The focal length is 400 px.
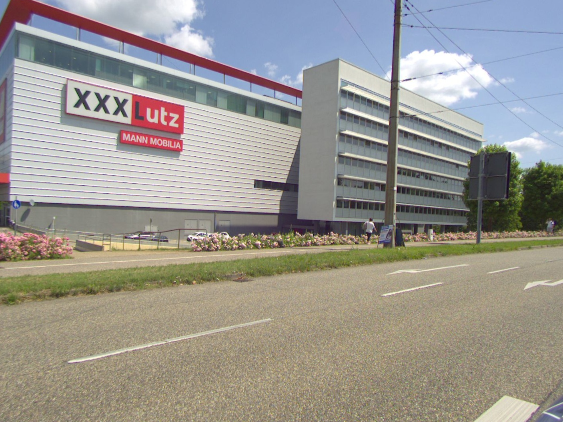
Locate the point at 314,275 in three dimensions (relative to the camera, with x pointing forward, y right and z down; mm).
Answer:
(10746, 863, 1659)

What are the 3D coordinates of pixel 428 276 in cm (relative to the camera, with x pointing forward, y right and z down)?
(1126, 393, 171)

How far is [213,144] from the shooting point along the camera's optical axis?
67145 millimetres

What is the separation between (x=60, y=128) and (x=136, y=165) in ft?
37.5

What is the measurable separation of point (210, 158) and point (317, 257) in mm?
56220

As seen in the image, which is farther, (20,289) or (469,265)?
(469,265)

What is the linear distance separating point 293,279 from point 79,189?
50180 millimetres

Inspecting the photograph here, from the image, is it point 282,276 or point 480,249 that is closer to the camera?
point 282,276

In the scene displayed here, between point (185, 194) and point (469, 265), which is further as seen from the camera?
point (185, 194)

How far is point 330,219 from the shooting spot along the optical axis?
63933mm

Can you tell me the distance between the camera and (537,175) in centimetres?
4686

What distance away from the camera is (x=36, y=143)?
1875 inches

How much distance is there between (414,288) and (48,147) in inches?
2064

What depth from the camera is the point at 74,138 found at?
5095cm

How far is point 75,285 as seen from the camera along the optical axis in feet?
24.0

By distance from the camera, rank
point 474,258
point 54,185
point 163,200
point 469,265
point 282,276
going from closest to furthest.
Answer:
point 282,276, point 469,265, point 474,258, point 54,185, point 163,200

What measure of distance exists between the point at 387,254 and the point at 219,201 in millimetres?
54851

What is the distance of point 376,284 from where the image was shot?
959 cm

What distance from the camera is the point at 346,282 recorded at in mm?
9671

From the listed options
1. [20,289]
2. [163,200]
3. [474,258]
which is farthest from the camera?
[163,200]

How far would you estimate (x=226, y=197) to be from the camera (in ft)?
228

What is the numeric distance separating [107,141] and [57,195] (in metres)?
10.1

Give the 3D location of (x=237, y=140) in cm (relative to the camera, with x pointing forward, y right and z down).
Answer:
(7092, -800, -1219)
